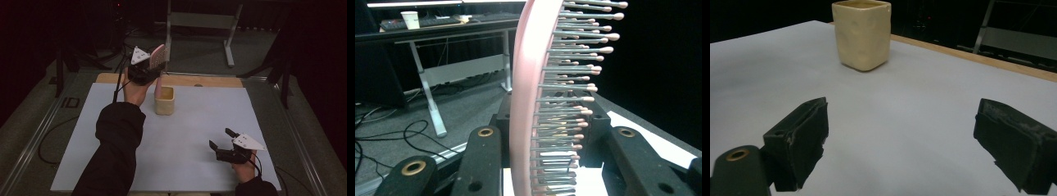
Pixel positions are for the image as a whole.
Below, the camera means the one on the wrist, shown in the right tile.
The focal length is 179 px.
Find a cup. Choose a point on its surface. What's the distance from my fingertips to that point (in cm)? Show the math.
Where the fingertips would meet: at (897, 108), depth ≈ 11.2 cm
Cup: at (862, 34), depth ≈ 28.8 cm
Ahead = object depth - fingertip depth = 28.8 - 11.2 = 17.6 cm
Right of the fingertips ≈ -4.2 cm
Down from the fingertips ≈ -10.9 cm
Distance = √(ahead² + right² + down²) = √(17.6² + (-4.2)² + (-10.9)²) = 21.1 cm
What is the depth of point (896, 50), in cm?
42.5
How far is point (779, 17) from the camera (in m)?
0.77
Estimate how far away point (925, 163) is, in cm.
18.4
